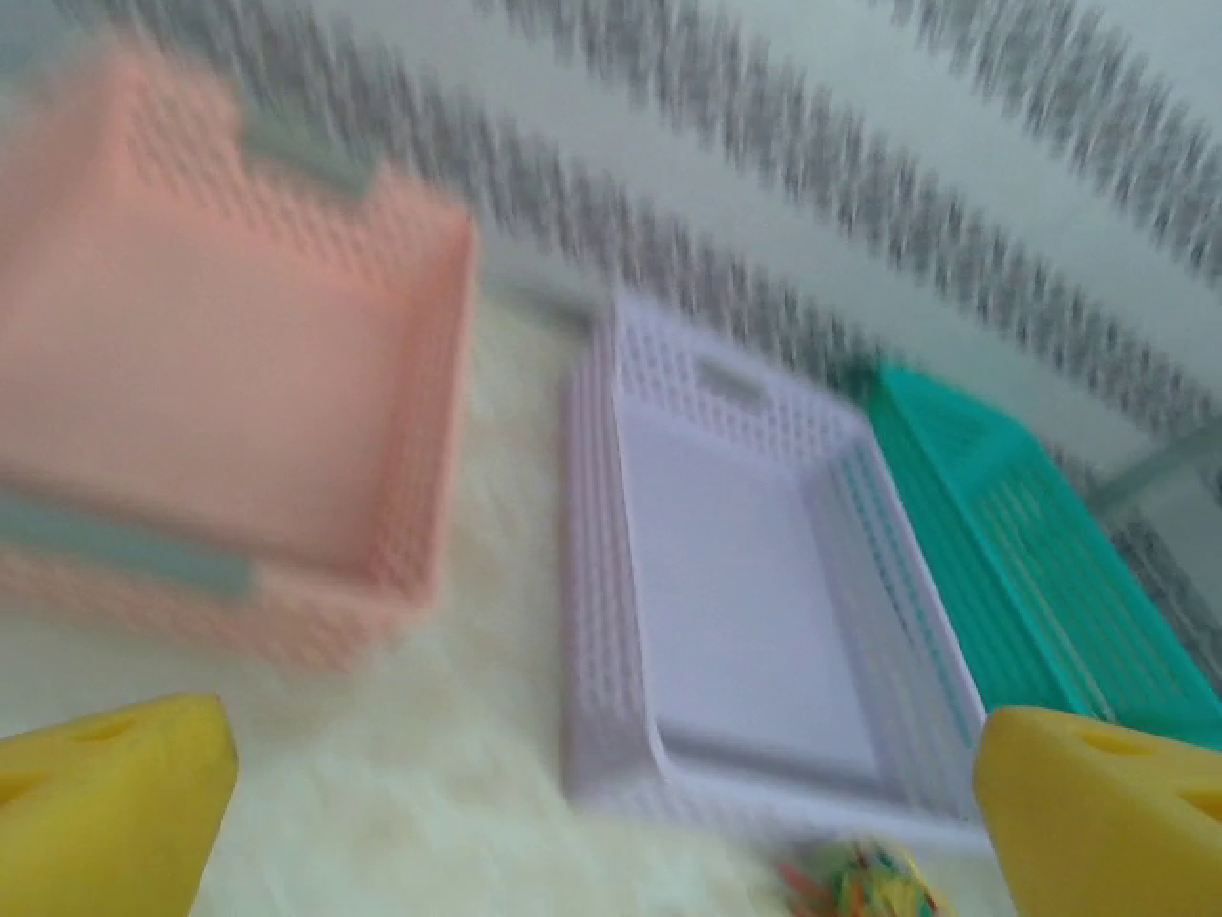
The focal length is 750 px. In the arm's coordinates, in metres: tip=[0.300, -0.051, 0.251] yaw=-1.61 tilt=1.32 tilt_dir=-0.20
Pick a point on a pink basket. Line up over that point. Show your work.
Pink basket: at (235, 304)
Where the gripper would land: below the image
Gap right in the image ≈ -0.103 m
Gap up in the image ≈ 0.324 m
Image right, in the arm's axes = (cos(yaw), sin(yaw)) = (cos(-1.61), sin(-1.61)) = (-0.039, -0.999)
Image up, in the arm's axes = (-sin(yaw), cos(yaw)) = (0.999, -0.039)
Move = gap right * image right + gap up * image up = -0.103 * (-0.039, -0.999) + 0.324 * (0.999, -0.039) = (0.328, 0.090) m
Target = tip + move = (0.300, -0.051) + (0.328, 0.090) = (0.628, 0.039) m
Length of the move = sqrt(0.328^2 + 0.090^2) = 0.340 m
Lined up before the move (within 0.02 m)? 0.340 >= 0.02, so no
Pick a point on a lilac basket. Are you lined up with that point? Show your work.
Lilac basket: at (774, 692)
Where the gripper would land: below the image
Gap right in the image ≈ 0.277 m
Gap up in the image ≈ 0.207 m
Image right, in the arm's axes = (cos(yaw), sin(yaw)) = (cos(-1.61), sin(-1.61)) = (-0.039, -0.999)
Image up, in the arm's axes = (-sin(yaw), cos(yaw)) = (0.999, -0.039)
Move = gap right * image right + gap up * image up = 0.277 * (-0.039, -0.999) + 0.207 * (0.999, -0.039) = (0.196, -0.285) m
Target = tip + move = (0.300, -0.051) + (0.196, -0.285) = (0.496, -0.336) m
Length of the move = sqrt(0.196^2 + (-0.285)^2) = 0.346 m
Lined up (within 0.02 m)? 0.346 >= 0.02, so no
